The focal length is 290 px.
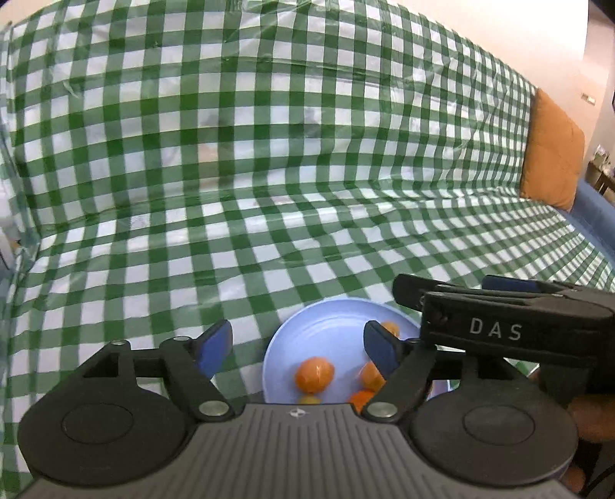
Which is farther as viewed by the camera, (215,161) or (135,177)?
(215,161)

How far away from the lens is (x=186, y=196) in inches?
17.12

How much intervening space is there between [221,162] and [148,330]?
28.7 centimetres

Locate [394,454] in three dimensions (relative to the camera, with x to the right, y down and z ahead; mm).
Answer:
(19, 40, 44)

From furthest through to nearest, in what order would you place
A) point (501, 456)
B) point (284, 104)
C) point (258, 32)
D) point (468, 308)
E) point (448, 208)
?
point (448, 208), point (284, 104), point (258, 32), point (468, 308), point (501, 456)

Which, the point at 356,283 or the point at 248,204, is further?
the point at 248,204

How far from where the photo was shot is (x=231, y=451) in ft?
0.150

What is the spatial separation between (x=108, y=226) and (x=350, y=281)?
0.382 meters

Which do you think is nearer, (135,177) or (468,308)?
(468,308)

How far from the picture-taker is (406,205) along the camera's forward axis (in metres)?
0.519

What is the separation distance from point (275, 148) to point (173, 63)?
22.6 cm

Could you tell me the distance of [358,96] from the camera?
0.464 meters

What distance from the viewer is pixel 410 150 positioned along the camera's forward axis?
0.560 meters

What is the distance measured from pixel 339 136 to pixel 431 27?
1.214 feet

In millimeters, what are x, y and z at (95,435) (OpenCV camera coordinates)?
(-44, 39, 40)

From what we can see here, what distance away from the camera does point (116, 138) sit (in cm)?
33.7

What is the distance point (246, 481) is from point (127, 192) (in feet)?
1.498

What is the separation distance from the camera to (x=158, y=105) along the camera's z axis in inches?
13.31

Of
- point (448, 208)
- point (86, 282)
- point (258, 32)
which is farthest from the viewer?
point (448, 208)

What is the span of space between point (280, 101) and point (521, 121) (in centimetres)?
85.0

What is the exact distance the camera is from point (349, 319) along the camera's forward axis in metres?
0.320

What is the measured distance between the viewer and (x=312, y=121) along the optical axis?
45.8 centimetres

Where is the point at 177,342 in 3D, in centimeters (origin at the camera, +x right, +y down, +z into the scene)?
(-4.5, 3.2, 9.4)
